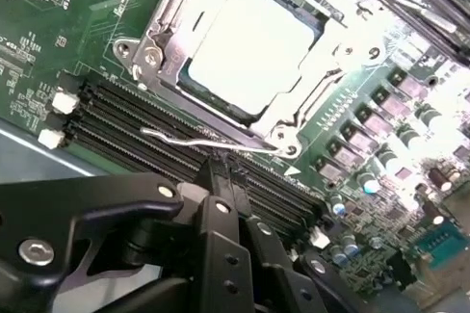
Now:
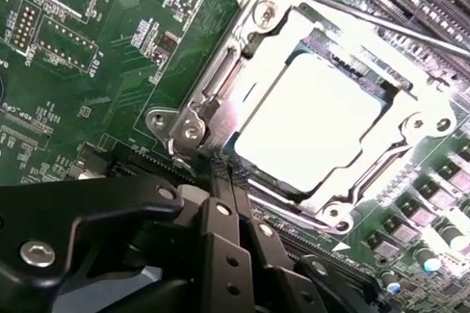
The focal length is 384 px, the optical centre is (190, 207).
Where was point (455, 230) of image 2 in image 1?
[392, 155]
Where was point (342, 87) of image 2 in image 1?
[278, 16]
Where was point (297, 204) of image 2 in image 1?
[247, 128]
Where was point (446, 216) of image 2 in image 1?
[384, 142]
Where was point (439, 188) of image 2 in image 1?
[373, 113]
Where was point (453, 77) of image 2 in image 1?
[380, 9]
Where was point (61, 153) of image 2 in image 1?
[43, 80]
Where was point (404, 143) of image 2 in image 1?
[340, 70]
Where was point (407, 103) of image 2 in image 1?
[338, 31]
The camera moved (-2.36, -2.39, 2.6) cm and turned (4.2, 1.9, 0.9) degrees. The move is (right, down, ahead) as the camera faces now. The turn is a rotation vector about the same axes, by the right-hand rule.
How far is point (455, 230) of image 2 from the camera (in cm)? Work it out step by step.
Same point in image 1: (392, 155)
Lens distortion: small
Corrected for the turn = (392, 155) rotated by (-4.2, -1.9, -0.9) degrees = (374, 181)
Shift in x = 374 − 455 = -81 px
Pixels from centre = 374 − 190 = 184 px
Depth = (focal length × move right − pixels from centre × move ahead) ÷ shift = (384 × (-2.36) − 184 × 2.6) ÷ (-81) = (-906.24 − 478.4) ÷ (-81) = -1384.64 ÷ (-81) = 17.1 cm
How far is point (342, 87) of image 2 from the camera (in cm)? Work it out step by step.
Same point in image 1: (278, 16)
Lens distortion: small
Corrected for the turn = (278, 16) rotated by (-4.2, -1.9, -0.9) degrees = (259, 50)
Shift in x = 259 − 342 = -83 px
Pixels from centre = 259 − 190 = 69 px
Depth = (focal length × move right − pixels from centre × move ahead) ÷ shift = (384 × (-2.36) − 69 × 2.6) ÷ (-83) = (-906.24 − 179.4) ÷ (-83) = -1085.64 ÷ (-83) = 13.1 cm
